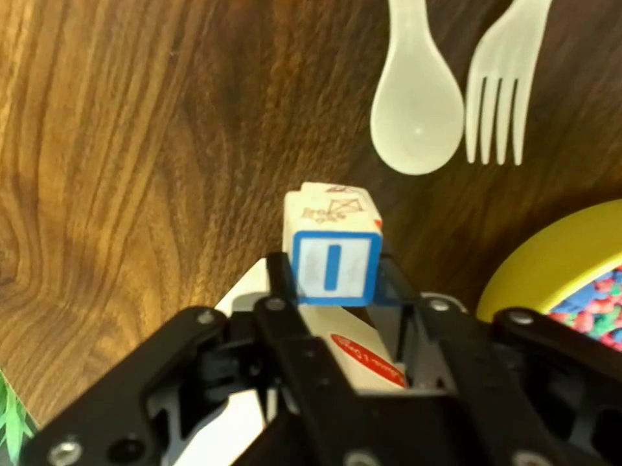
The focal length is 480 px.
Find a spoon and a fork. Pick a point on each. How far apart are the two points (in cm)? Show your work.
Spoon: at (418, 99), depth ≈ 18.9 cm
Fork: at (501, 70), depth ≈ 18.7 cm
Gap across the image ≈ 3.4 cm
Depth gap = 18.9 - 18.7 = 0.2 cm
Straight-line distance = sqrt(gap across the image^2 + depth gap^2) = sqrt(3.4^2 + 0.2^2) = 3.4 cm
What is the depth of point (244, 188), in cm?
21.8
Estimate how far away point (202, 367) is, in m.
0.11
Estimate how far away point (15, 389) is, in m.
0.29
